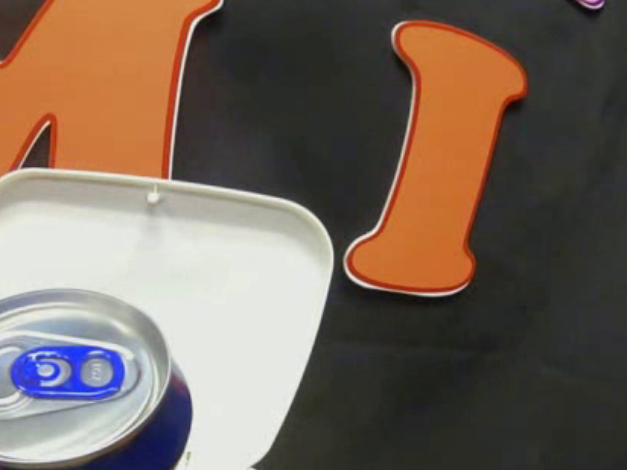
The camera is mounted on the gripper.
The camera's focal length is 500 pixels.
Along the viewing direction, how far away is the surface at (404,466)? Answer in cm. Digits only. 59.1
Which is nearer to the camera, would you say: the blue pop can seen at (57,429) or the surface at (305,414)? blue pop can seen at (57,429)
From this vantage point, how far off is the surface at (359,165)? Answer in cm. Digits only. 43.5
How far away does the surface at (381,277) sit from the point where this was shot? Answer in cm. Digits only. 47.9
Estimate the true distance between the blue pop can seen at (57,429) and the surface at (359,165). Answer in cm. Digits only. 38.5
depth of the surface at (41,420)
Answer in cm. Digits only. 7.8
